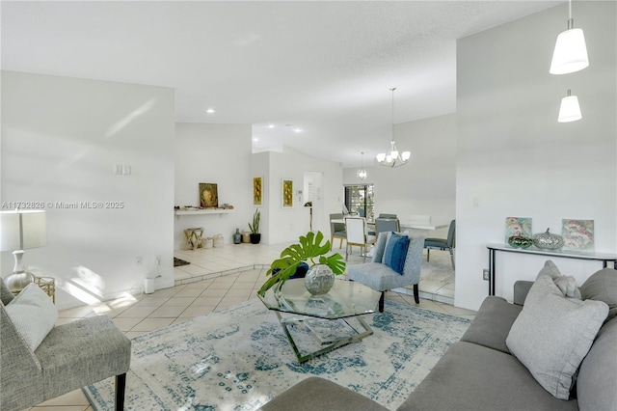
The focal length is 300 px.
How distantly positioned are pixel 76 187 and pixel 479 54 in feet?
15.5

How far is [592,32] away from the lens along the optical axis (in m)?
2.60

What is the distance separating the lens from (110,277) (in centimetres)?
370

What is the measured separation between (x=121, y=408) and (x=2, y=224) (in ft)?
5.89

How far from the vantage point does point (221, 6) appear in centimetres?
246

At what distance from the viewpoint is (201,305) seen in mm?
3451

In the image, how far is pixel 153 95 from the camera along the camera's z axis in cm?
395

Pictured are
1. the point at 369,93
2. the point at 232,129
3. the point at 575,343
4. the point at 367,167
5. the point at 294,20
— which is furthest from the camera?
the point at 367,167

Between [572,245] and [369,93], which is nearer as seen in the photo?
[572,245]

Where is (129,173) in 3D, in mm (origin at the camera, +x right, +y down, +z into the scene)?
(-2261, -408, 3797)

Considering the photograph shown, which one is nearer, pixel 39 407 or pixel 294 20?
pixel 39 407

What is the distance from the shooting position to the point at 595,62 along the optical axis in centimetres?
260

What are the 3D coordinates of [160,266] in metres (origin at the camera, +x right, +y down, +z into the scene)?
(-2.01, 0.83, 4.09)

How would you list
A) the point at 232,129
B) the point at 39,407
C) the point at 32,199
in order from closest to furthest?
the point at 39,407 < the point at 32,199 < the point at 232,129

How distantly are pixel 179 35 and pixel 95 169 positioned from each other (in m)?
1.91

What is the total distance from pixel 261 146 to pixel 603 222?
8683 mm

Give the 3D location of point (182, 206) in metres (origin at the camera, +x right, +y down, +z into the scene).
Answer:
(-2.75, 0.03, 6.56)

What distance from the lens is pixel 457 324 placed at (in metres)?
2.90

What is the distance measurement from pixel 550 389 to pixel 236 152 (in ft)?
23.0

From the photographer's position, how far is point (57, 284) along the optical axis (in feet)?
11.0

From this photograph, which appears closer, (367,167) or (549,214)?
(549,214)

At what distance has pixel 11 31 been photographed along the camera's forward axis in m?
2.54

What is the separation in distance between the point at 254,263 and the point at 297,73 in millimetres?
3138
